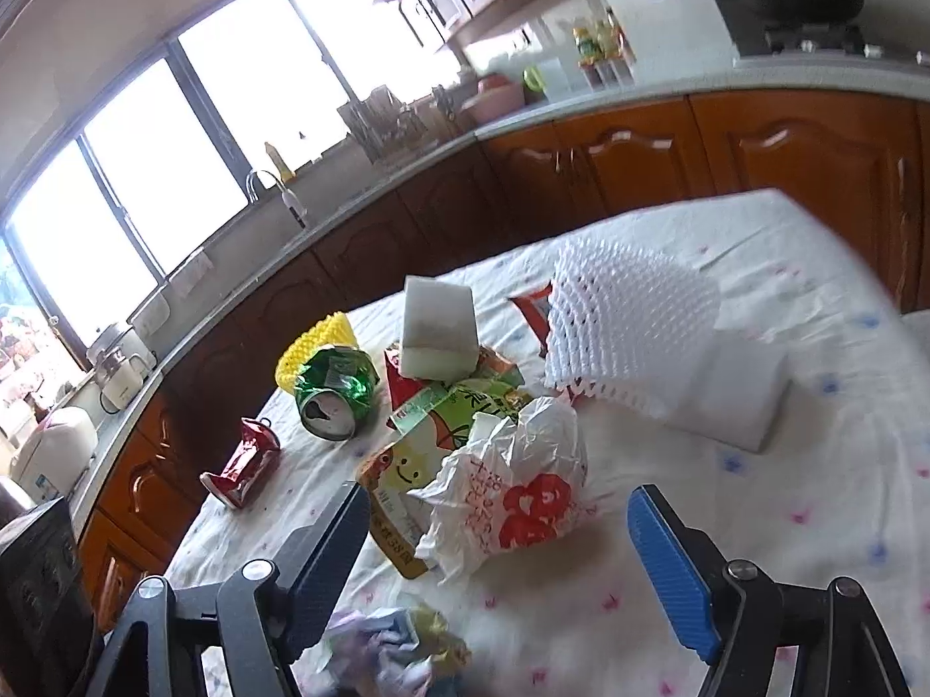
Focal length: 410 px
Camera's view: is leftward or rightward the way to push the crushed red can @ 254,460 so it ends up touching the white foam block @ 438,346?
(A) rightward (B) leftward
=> A
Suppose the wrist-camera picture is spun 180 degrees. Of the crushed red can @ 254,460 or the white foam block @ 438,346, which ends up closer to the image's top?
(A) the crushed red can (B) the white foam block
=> A
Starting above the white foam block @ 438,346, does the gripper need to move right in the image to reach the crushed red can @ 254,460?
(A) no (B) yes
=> A
